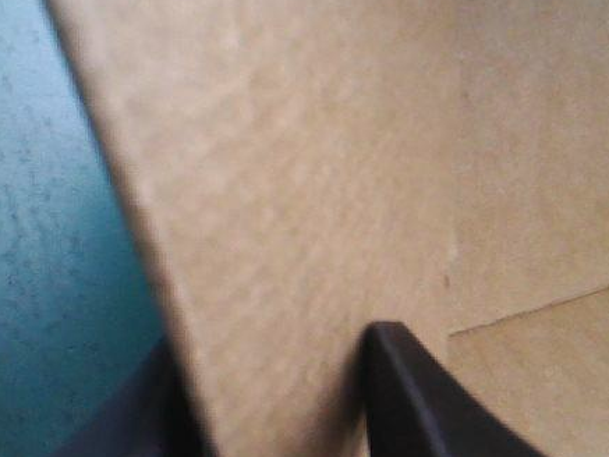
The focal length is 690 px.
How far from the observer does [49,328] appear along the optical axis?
0.28 metres

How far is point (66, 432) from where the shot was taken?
10.91 inches

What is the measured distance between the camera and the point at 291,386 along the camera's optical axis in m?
0.10

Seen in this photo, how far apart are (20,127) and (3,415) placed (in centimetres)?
11.6

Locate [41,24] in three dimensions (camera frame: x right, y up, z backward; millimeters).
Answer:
(-114, 89, -293)

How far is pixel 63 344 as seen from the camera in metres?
0.28

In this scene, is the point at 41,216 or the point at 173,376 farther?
the point at 41,216

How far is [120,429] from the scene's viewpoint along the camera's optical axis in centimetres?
8.4

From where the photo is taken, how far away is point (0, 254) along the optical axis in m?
0.28

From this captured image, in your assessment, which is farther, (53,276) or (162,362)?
(53,276)

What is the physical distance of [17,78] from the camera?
287 millimetres

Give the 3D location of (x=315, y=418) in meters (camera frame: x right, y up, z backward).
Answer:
(0.002, -0.029, -0.106)

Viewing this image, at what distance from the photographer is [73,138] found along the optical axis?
291mm

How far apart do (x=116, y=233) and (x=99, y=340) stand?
0.148 feet

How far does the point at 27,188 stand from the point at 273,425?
0.22 m

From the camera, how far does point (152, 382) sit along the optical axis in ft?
0.31

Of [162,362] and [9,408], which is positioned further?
[9,408]

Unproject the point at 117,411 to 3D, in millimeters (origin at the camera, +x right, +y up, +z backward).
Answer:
(-24, -23, -89)

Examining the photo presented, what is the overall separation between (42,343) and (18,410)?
27 millimetres

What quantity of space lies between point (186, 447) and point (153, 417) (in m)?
0.02
